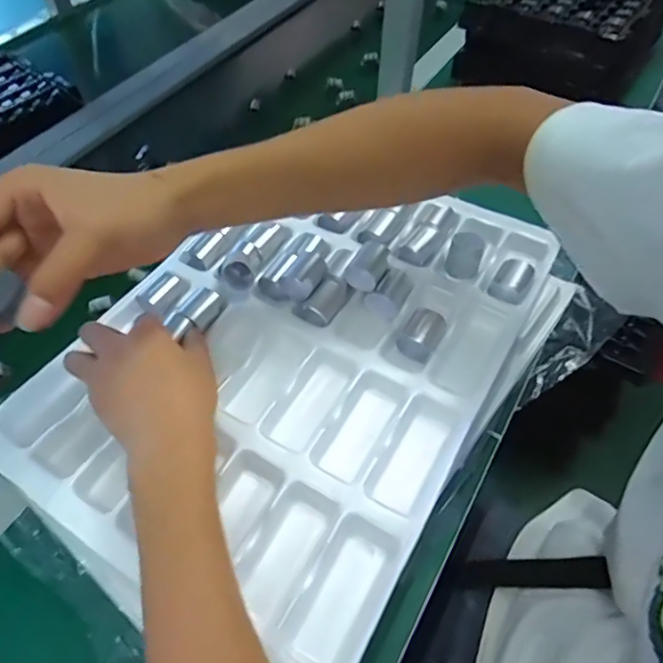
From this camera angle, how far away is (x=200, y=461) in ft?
1.020

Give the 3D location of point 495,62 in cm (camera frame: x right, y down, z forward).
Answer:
(21.2, -35.2, 70.3)

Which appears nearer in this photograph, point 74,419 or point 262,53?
point 74,419

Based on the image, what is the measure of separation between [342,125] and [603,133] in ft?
0.521

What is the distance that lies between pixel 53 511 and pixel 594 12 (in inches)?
32.04

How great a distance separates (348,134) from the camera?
1.176 feet

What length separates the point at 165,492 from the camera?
0.297m

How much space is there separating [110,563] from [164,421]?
0.105m

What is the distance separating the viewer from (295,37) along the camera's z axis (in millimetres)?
1023

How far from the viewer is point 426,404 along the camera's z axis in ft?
1.356

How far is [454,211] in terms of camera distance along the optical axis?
538mm

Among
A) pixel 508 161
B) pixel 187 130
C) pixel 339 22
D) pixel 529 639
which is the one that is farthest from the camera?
pixel 187 130

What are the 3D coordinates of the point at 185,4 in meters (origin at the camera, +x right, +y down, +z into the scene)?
(-0.446, -0.995, 1.551)

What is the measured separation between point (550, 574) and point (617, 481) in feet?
2.345

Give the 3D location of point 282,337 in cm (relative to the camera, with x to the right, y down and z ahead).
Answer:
(-4.3, 0.5, 45.2)

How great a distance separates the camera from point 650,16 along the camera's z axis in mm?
682

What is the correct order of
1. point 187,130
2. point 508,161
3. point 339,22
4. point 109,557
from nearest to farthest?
1. point 109,557
2. point 508,161
3. point 339,22
4. point 187,130

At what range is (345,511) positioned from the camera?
355mm

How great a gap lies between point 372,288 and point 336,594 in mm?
243

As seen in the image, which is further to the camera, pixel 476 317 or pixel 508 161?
pixel 476 317

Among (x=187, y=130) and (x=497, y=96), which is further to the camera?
(x=187, y=130)

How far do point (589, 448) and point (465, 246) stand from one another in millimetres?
742

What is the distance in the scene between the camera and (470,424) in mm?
409
